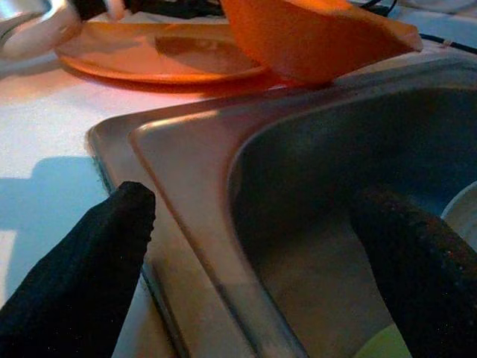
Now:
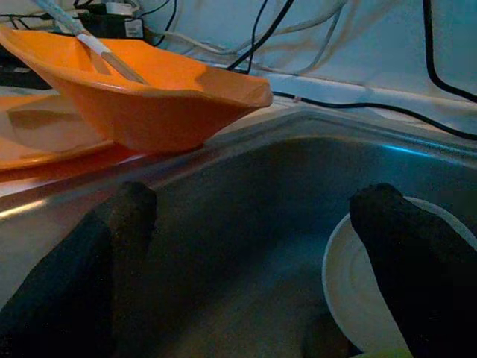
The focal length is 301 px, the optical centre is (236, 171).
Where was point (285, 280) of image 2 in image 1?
hidden
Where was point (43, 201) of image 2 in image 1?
[214, 112]
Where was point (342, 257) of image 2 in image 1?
[463, 222]
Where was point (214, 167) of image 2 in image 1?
[351, 105]
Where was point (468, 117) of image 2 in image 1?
out of view
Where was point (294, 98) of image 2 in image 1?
[443, 42]
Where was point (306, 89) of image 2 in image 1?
[461, 32]
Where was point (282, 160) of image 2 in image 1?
[419, 110]
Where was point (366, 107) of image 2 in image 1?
out of view
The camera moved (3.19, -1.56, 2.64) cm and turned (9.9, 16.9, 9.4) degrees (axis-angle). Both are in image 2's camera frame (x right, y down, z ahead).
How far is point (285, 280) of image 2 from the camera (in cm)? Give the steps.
In image 1: hidden, so can't triangulate
Depth ≈ 35.9 cm
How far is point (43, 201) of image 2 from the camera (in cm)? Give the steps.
In image 1: (214, 112)
Lens distortion: small
With the camera's turn undone = (214, 112) rotated by (-9.9, -16.9, -9.4) degrees = (116, 175)
Disparity in x = 116 − 43 = 73 px
Pixels from centre = 116 − 236 = -120 px
Depth = (focal length × move right − pixels from centre × move ahead) / disparity = (301 × 3.19 − (-120) × 2.64) / 73 = (960.19 − (-316.8)) / 73 = 1276.99 / 73 = 17.5 cm
